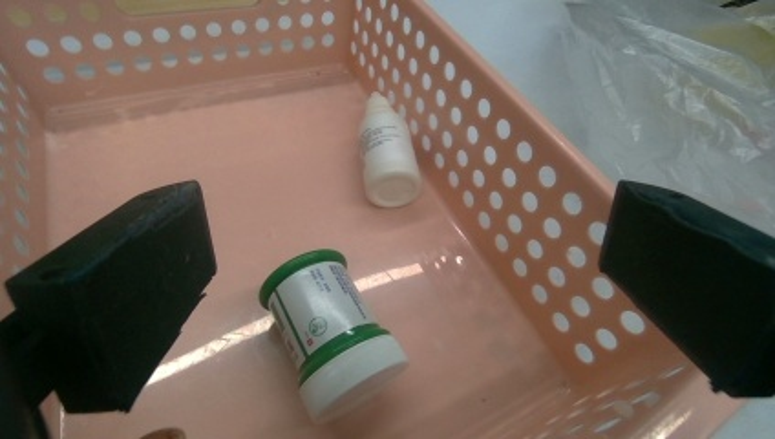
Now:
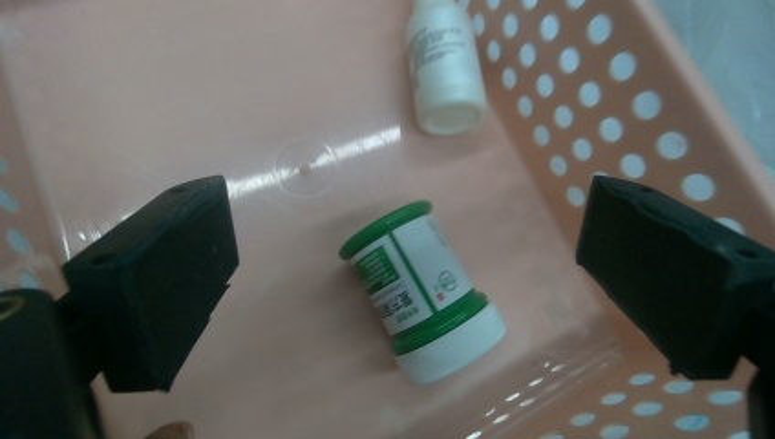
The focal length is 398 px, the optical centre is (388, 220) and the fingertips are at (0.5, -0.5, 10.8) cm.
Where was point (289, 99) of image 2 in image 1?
[261, 185]
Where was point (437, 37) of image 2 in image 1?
[378, 132]
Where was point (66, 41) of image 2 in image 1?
[97, 150]
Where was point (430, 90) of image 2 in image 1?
[372, 167]
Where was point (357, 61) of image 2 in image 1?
[320, 158]
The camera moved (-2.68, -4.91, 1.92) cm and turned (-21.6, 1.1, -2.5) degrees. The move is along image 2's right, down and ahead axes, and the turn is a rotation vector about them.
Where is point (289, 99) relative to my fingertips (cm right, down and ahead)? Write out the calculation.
Same point in image 1: (261, 185)
Lens distortion: small
Without the rotation = (261, 185) rotated by (21.6, -1.1, 2.5) degrees = (242, 13)
Disparity in y = 13 - 99 = -86 px
Pixels from centre = 13 - 220 = -207 px
Depth = (focal length · move down - pixels from centre · move ahead) / disparity = (398 · (-4.91) - (-207) · 1.92) / (-86) = (-1954.18 - (-397.44)) / (-86) = -1556.74 / (-86) = 18.1 cm
Right of the camera = (x - centre x) · depth / focal length = (289 - 388) · 18.1 / 398 = -4.5 cm
Down from the camera = (y - centre y) · depth / focal length = (99 - 220) · 18.1 / 398 = -5.5 cm
From the fingertips = (right, down, depth) - fingertips = (-4.5, -5.5, 18.1) - (0.5, -0.5, 10.8) = (-5.0, -5.0, 7.3) cm
Between the fingers? no
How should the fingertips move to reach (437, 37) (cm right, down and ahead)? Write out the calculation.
Same point in image 1: (378, 132)
Lens distortion: small
Without the rotation = (378, 132) rotated by (21.6, -1.1, 2.5) degrees = (376, -50)
Disparity in y = -50 - 37 = -87 px
Pixels from centre = -50 - 220 = -270 px
Depth = (focal length · move down - pixels from centre · move ahead) / disparity = (398 · (-4.91) - (-270) · 1.92) / (-87) = (-1954.18 - (-518.4)) / (-87) = -1435.78 / (-87) = 16.5 cm
Right of the camera = (x - centre x) · depth / focal length = (437 - 388) · 16.5 / 398 = 2.0 cm
Down from the camera = (y - centre y) · depth / focal length = (37 - 220) · 16.5 / 398 = -7.6 cm
From the fingertips = (right, down, depth) - fingertips = (2.0, -7.6, 16.5) - (0.5, -0.5, 10.8) = (1.5, -7.1, 5.7) cm
Between the fingers? no
